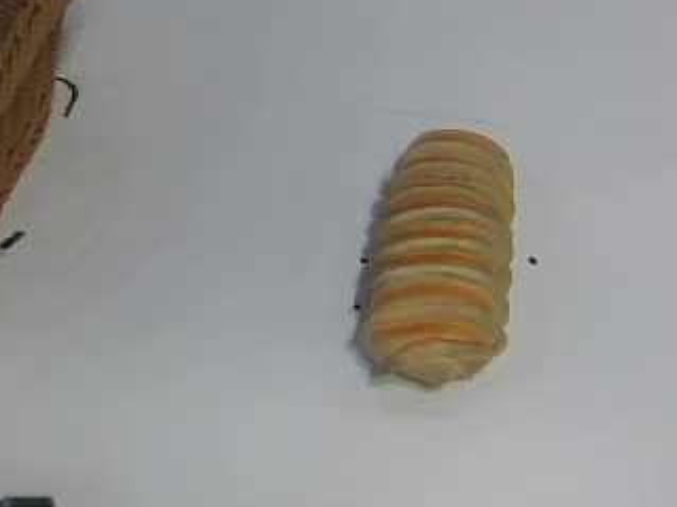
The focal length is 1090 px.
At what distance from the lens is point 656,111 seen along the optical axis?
0.58 metres

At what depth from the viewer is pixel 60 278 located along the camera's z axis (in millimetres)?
523

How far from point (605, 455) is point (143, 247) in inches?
9.61

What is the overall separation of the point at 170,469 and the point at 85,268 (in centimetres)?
13.2

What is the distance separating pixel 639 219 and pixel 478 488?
174 mm

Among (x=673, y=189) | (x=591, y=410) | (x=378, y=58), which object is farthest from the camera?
(x=378, y=58)

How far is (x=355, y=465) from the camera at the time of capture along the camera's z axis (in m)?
0.42

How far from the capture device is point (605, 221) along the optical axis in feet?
1.69

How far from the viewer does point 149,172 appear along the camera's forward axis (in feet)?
1.89

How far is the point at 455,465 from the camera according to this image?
0.42 m

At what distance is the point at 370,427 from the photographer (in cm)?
43.6

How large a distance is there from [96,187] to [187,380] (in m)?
0.15

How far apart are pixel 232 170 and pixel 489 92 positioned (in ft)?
0.49

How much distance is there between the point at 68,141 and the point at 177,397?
20.2cm

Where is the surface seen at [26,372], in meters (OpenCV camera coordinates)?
(-0.131, 0.051, 0.480)

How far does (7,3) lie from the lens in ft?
2.06

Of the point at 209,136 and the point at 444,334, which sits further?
the point at 209,136

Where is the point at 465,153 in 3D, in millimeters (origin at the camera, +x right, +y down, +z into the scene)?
(59, -47, 506)

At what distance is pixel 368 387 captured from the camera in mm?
453

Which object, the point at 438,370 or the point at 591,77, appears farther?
the point at 591,77

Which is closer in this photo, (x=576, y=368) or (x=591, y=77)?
(x=576, y=368)

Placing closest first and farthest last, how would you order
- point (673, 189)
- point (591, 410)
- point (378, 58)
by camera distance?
point (591, 410) → point (673, 189) → point (378, 58)

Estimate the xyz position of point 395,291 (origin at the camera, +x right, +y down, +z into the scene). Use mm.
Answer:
(24, 16, 450)
